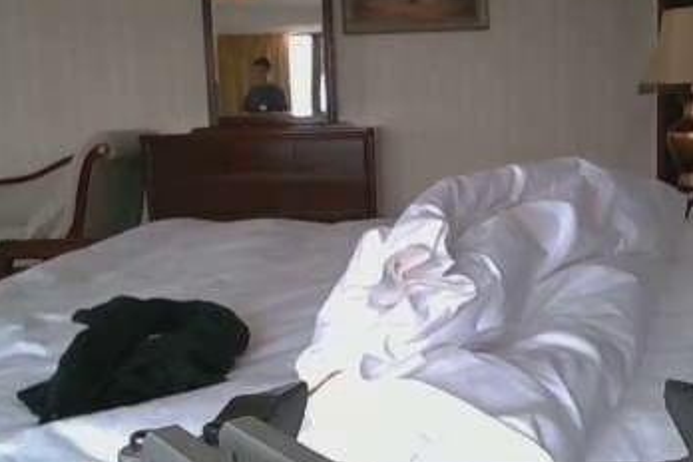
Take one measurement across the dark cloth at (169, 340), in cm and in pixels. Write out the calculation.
Physical size ~ 26.0 cm
Endpoints: (58, 364), (245, 324)
Size in pixels = sqrt((245 - 58)**2 + (364 - 324)**2) = 191 px
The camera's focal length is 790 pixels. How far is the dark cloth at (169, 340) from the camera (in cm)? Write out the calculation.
Distance from the camera = focal length * physical size / size in pixels = 790 * 26.0 / 191 = 107.5 cm
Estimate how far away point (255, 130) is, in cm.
391.3
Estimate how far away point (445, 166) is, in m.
4.392
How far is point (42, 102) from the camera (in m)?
4.301
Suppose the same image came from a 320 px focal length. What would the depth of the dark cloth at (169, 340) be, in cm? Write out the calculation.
Distance from the camera = focal length * physical size / size in pixels = 320 * 26.0 / 191 = 43.6 cm
